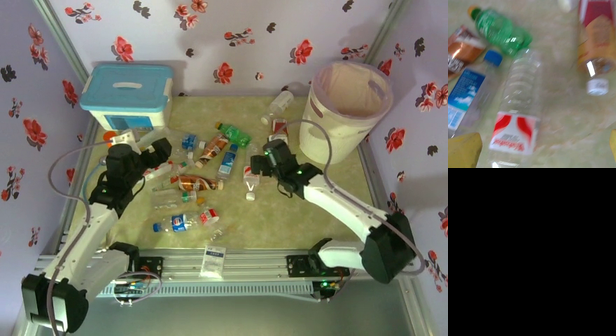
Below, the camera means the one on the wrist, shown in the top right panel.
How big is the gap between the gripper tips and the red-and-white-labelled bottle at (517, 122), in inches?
around 3.8 in
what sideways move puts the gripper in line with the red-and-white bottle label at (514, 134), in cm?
left by 3.9 cm
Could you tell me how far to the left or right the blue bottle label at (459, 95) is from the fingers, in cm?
left by 12.9 cm
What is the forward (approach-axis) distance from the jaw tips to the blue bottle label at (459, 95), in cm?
around 11.2 cm
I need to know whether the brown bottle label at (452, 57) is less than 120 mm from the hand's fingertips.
no
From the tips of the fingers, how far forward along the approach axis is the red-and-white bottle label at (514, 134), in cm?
around 6.4 cm
